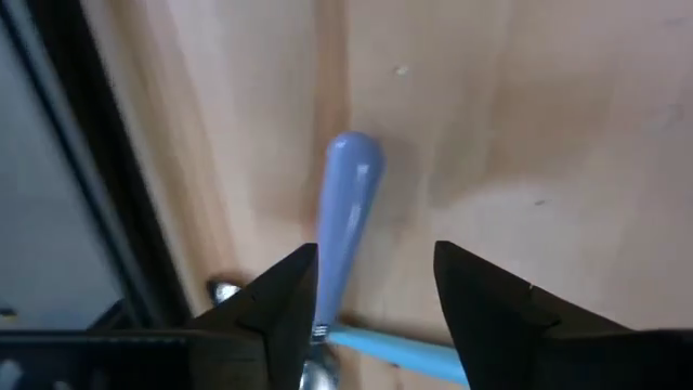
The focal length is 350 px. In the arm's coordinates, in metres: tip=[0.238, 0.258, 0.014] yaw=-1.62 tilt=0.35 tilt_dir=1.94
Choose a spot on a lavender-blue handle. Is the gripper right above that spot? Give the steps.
Lavender-blue handle: at (345, 211)
Spot straight below the gripper: (390, 236)
Offset right in the image ≈ -0.012 m
Offset up in the image ≈ 0.014 m
Image right, in the arm's axes = (cos(yaw), sin(yaw)) = (cos(-1.62), sin(-1.62)) = (-0.049, -0.999)
Image up, in the arm's axes = (-sin(yaw), cos(yaw)) = (0.999, -0.049)
Move = offset right × image right + offset up × image up = -0.012 × (-0.049, -0.999) + 0.014 × (0.999, -0.049) = (0.015, 0.011) m
Goal = tip + move = (0.238, 0.258) + (0.015, 0.011) = (0.253, 0.269) m
Distance to move = √(0.015² + 0.011²) = 0.019 m
Lined up (within 0.02 m)? 0.019 < 0.02, so yes
